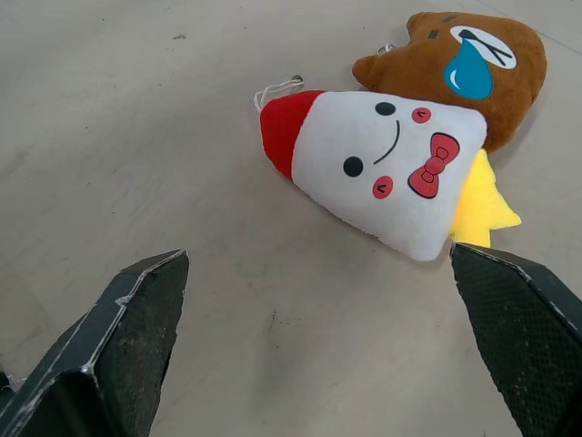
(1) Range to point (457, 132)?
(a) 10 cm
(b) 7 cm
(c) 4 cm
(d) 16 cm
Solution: d
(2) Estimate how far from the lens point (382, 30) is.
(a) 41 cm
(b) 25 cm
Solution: b
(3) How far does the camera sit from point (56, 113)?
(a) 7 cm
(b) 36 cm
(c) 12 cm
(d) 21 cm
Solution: d
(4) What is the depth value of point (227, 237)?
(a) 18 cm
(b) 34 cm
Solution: a
